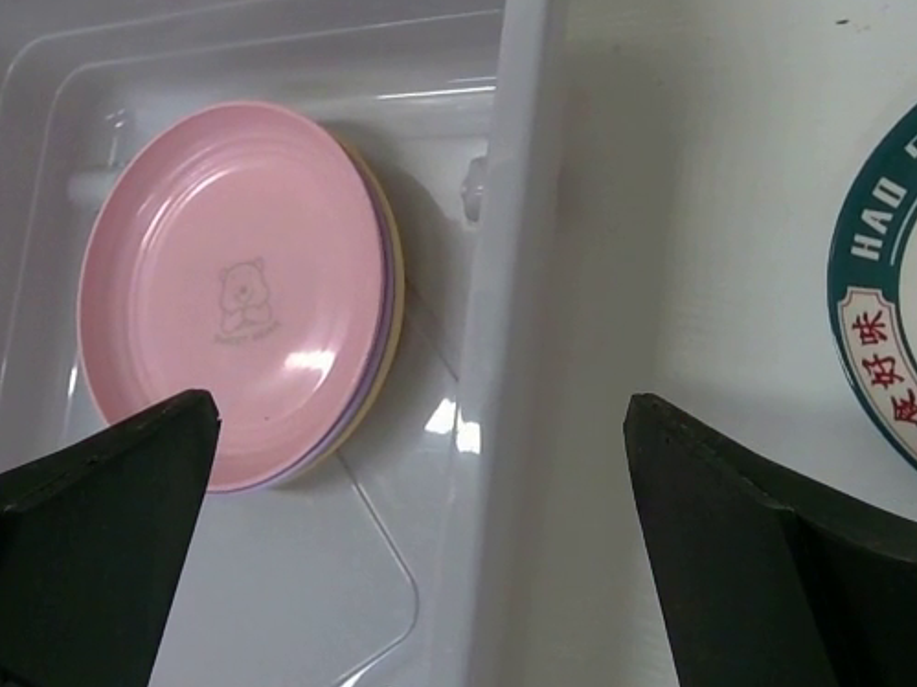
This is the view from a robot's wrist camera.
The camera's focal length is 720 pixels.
> how much left or right till im lined up with the pink plate near (232, 283)
I need it in cm.
left: 10.9
> Forward distance along the tool axis, fingertips to the pink plate near (232, 283)? I need it in cm. Number only.
17.7
